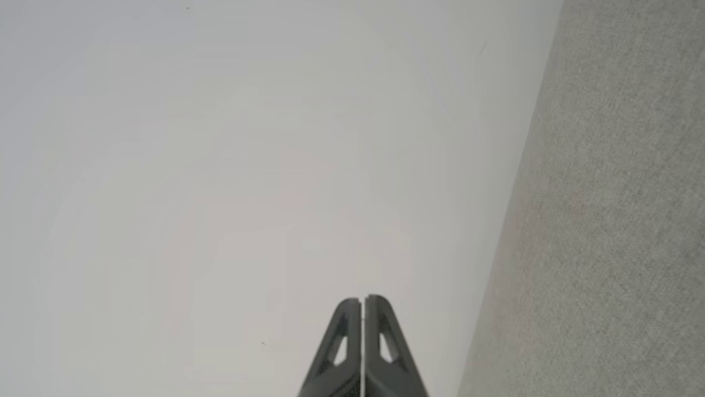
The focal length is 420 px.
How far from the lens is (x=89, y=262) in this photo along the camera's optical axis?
1.795ft

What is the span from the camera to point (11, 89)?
46.6 centimetres

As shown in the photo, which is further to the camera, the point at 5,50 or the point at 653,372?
the point at 5,50

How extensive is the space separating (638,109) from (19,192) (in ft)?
2.06

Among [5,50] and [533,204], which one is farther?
[5,50]

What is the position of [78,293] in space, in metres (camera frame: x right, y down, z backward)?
(-0.377, 0.131, -0.560)

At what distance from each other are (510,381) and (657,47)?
27.5 centimetres

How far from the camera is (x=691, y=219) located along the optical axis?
0.564ft

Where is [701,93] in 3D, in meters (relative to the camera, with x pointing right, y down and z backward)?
(0.146, -0.044, -0.174)

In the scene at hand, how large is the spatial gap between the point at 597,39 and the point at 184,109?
0.42 m

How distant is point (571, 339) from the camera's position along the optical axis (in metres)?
0.25

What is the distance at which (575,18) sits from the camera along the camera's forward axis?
0.31 meters

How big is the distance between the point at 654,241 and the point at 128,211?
1.793 feet

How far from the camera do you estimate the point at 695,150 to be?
174mm

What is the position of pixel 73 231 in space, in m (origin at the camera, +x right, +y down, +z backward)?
(-0.360, 0.042, -0.532)

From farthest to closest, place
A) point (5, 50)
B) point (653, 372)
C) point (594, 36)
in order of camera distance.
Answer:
1. point (5, 50)
2. point (594, 36)
3. point (653, 372)

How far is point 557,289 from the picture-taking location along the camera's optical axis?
0.920 feet

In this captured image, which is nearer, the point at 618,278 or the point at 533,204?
the point at 618,278

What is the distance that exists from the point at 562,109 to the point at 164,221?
18.42 inches

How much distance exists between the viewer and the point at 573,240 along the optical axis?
0.27 metres

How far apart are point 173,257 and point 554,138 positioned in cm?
47.7

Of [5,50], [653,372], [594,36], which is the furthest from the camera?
[5,50]

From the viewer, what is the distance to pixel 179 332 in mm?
597
